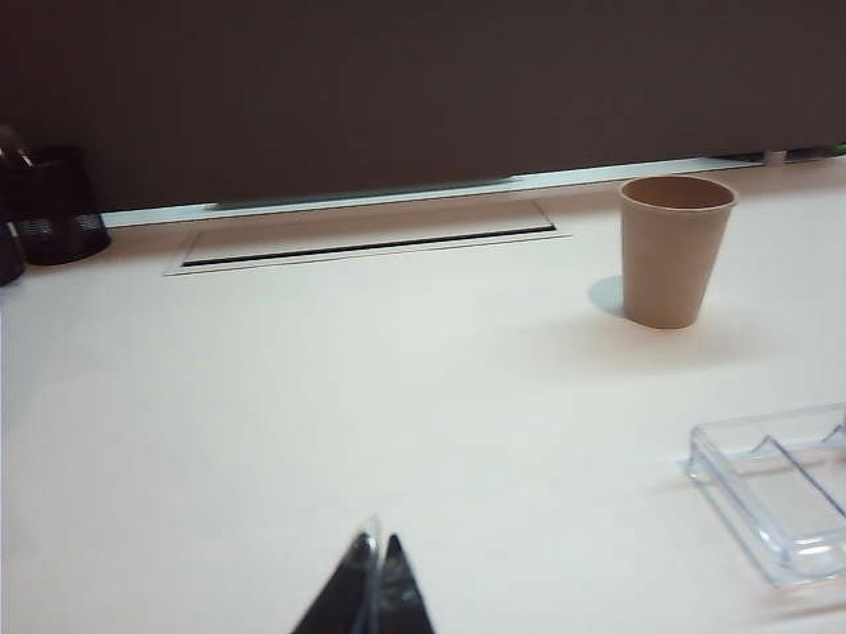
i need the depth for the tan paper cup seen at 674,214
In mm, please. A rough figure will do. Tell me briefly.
The depth is 380 millimetres.

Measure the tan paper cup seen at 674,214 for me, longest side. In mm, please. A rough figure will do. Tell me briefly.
About 109 millimetres, I think.

